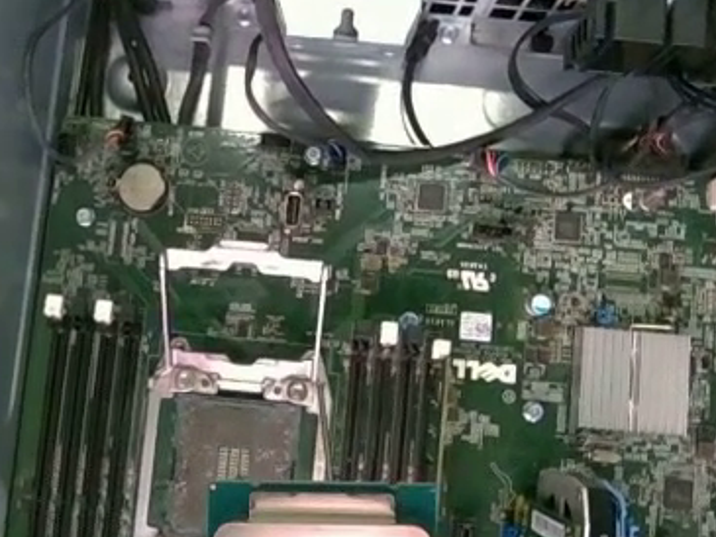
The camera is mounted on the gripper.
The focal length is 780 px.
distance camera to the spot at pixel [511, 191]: 340 mm
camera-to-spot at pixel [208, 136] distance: 333 mm
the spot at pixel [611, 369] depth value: 323 mm
